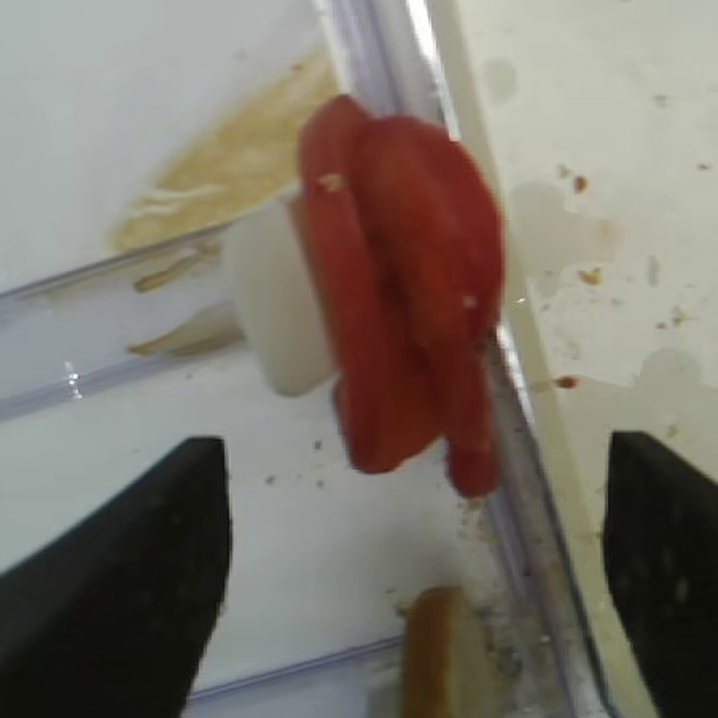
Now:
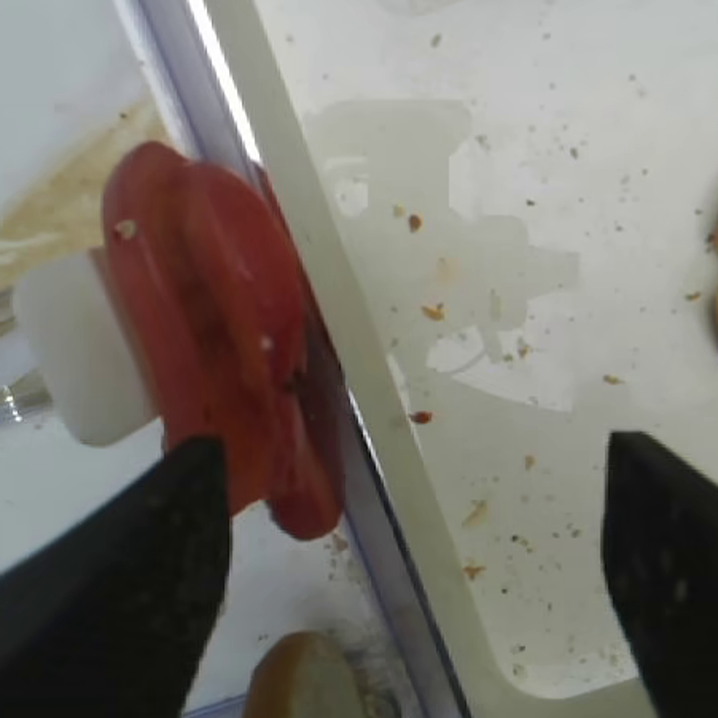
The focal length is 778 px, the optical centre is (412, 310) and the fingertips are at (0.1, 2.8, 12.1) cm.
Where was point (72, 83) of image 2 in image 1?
[248, 33]
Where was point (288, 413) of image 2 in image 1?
[478, 371]
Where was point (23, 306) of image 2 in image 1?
[231, 254]
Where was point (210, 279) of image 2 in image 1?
[400, 235]
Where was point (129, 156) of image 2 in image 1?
[325, 108]
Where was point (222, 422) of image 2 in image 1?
[388, 379]
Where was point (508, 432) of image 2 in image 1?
[653, 400]
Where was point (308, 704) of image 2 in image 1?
[460, 655]
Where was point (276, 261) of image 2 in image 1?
[486, 219]
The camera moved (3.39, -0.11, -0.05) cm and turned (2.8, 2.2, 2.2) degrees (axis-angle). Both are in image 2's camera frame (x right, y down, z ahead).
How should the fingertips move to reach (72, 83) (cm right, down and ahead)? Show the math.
In image 1: (248, 33)
Lens distortion: small
With the camera's turn undone = (248, 33) rotated by (-2.8, -2.2, -2.2) degrees = (210, 80)
Disparity in x = 210 - 72 = 138 px
Pixels from centre = 210 - 412 = -202 px
Depth = (focal length × move right - pixels from centre × move ahead) / disparity = (778 × 3.39 - (-202) × (-0.05)) / 138 = (2637.42 - 10.1) / 138 = 2627.32 / 138 = 19.0 cm
Right of the camera = (x - centre x) × depth / focal length = (72 - 412) × 19.0 / 778 = -8.3 cm
Down from the camera = (y - centre y) × depth / focal length = (83 - 310) × 19.0 / 778 = -5.5 cm
From the fingertips = (right, down, depth) - fingertips = (-8.3, -5.5, 19.0) - (0.1, 2.8, 12.1) = (-8.4, -8.3, 6.9) cm
Would the fingertips close on that exact spot? no
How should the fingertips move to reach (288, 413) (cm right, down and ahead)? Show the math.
In image 1: (478, 371)
Lens distortion: small
With the camera's turn undone = (478, 371) rotated by (-2.8, -2.2, -2.2) degrees = (451, 407)
Disparity in x = 451 - 288 = 163 px
Pixels from centre = 451 - 412 = 39 px
Depth = (focal length × move right - pixels from centre × move ahead) / disparity = (778 × 3.39 - 39 × (-0.05)) / 163 = (2637.42 - (-1.95)) / 163 = 2639.37 / 163 = 16.2 cm
Right of the camera = (x - centre x) × depth / focal length = (288 - 412) × 16.2 / 778 = -2.6 cm
Down from the camera = (y - centre y) × depth / focal length = (413 - 310) × 16.2 / 778 = 2.1 cm
From the fingertips = (right, down, depth) - fingertips = (-2.6, 2.1, 16.2) - (0.1, 2.8, 12.1) = (-2.7, -0.7, 4.1) cm
Would the fingertips close on that exact spot? no
